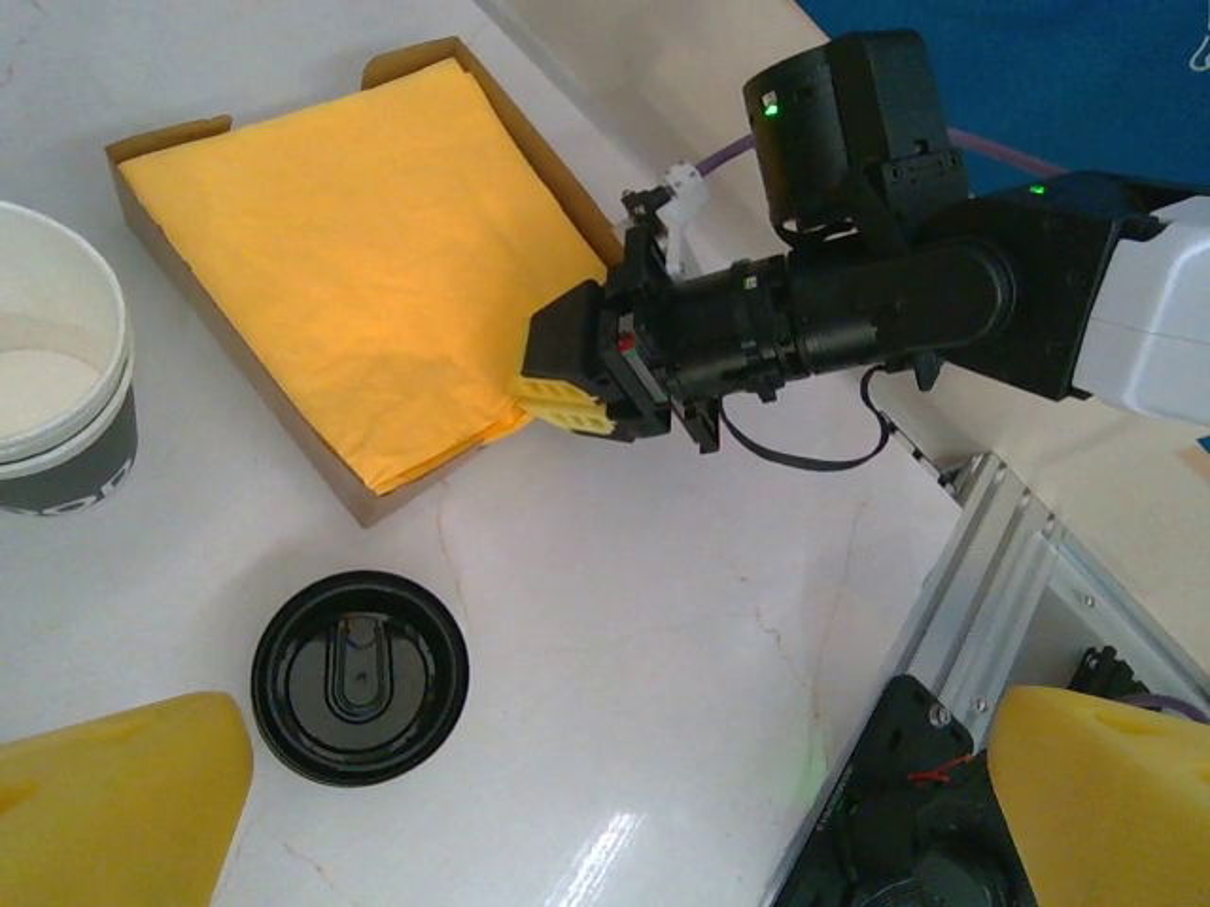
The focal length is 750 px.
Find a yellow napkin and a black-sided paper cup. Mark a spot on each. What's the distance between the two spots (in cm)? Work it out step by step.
Yellow napkin: pixel (375, 237), depth: about 39.4 cm
Black-sided paper cup: pixel (69, 433), depth: about 23.7 cm
Difference in the image plane: about 11.9 cm
Depth difference = 39.4 - 23.7 = 15.7 cm
Distance = sqrt(difference in the image plane^2 + depth difference^2) = sqrt(11.9^2 + 15.7^2) = 19.7 cm
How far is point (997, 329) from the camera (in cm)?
24.3
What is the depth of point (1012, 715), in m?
0.090
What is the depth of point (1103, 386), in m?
0.229
